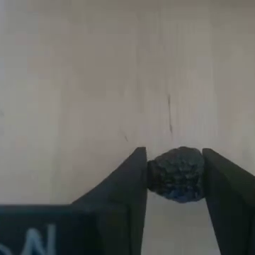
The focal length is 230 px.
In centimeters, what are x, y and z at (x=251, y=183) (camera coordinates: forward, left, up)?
(6.8, -3.9, -1.8)

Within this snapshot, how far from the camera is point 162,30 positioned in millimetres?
151

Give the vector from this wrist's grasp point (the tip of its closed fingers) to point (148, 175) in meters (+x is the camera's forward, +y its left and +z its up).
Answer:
(-0.012, 0.013, -0.002)

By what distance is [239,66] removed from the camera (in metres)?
0.139

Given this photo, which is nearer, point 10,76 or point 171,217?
point 171,217

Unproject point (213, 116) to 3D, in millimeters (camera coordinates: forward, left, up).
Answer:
(131, -51, 6)

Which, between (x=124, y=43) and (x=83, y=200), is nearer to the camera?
(x=83, y=200)

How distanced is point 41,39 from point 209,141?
0.413 ft

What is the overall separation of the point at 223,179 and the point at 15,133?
0.118 m

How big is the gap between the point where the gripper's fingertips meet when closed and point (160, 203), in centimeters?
2.6

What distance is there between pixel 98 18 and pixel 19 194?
12.0 cm

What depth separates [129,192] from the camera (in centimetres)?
6.7

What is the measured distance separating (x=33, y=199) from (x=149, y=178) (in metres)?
0.070

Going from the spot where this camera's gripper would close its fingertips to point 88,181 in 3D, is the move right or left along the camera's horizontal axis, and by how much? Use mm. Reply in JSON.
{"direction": "left", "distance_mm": 42}

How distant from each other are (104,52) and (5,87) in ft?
0.212

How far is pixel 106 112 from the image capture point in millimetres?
138

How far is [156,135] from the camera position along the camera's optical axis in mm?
131

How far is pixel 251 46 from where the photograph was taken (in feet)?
0.465

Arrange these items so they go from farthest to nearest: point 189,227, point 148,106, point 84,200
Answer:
1. point 148,106
2. point 189,227
3. point 84,200

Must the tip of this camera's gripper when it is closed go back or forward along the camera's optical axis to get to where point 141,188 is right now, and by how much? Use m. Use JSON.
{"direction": "back", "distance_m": 0.023}

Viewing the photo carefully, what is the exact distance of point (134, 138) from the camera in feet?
0.434

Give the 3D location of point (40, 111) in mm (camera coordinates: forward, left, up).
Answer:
(142, 51, 9)

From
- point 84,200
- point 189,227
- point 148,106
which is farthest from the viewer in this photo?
point 148,106

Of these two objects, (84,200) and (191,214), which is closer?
(84,200)

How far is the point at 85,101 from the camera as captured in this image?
14.2cm

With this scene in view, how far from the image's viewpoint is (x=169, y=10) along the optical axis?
155 mm

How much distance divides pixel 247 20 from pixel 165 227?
142mm
